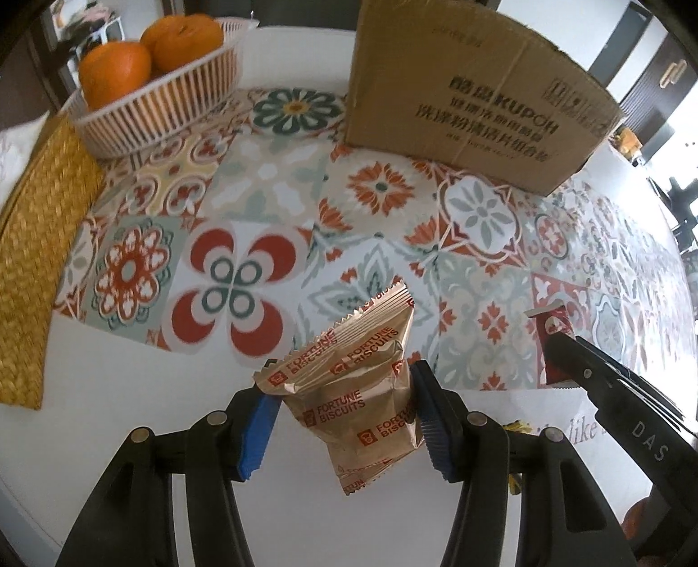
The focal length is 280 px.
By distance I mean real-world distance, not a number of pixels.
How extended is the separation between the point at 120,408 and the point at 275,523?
5.11 inches

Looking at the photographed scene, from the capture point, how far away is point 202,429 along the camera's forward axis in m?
0.067

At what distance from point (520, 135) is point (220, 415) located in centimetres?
27.2

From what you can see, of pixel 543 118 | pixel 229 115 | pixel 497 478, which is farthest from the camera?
pixel 229 115

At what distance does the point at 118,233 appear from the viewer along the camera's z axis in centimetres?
17.3

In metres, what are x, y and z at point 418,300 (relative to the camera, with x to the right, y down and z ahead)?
(0.047, 0.011, 0.182)

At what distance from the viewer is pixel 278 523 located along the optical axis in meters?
0.119

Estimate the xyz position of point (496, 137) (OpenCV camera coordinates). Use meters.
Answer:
(0.124, -0.125, 0.188)

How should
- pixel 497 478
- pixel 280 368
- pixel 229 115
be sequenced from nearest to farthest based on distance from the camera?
1. pixel 497 478
2. pixel 280 368
3. pixel 229 115

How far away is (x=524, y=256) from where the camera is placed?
21.1cm

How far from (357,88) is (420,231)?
11.9 cm

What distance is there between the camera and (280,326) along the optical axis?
16.5cm

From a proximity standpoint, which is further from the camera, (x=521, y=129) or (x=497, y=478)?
(x=521, y=129)

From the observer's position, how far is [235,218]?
7.42 inches

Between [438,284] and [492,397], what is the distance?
91 millimetres

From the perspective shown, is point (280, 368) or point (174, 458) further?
point (280, 368)

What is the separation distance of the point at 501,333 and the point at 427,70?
0.196 m

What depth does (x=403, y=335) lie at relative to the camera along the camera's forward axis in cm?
10.3

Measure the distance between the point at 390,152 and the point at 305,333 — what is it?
176mm

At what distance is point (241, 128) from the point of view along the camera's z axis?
0.742 ft

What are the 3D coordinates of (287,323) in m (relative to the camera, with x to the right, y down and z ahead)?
(-0.038, 0.024, 0.167)

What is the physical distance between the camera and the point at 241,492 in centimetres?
12.4

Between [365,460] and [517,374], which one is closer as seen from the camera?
[365,460]
